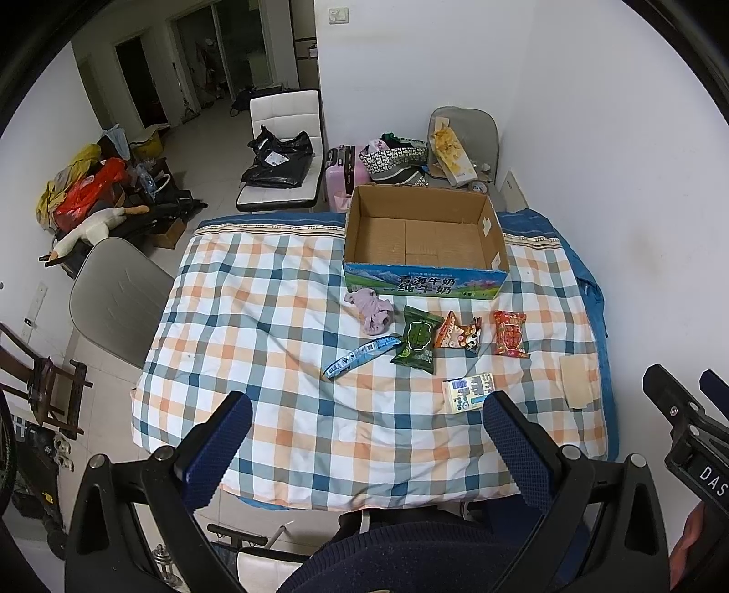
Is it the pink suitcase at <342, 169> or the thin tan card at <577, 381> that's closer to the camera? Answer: The thin tan card.
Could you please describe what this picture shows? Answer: A wide-angle view from above shows a table with a checked cloth, holding an open cardboard box, several small packets and a crumpled greyish-purple cloth, with chairs and household clutter around it and dark robot arms or grippers in the foreground.
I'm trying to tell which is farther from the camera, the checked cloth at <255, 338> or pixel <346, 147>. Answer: Pixel <346, 147>.
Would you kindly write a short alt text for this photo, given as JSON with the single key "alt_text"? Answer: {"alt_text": "Overhead view of a cloth-covered table with an open carton and assorted small packets, in a cluttered room"}
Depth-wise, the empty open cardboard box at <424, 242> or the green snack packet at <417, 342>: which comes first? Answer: The green snack packet.
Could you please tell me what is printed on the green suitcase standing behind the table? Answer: The suitcase is pink, not green.
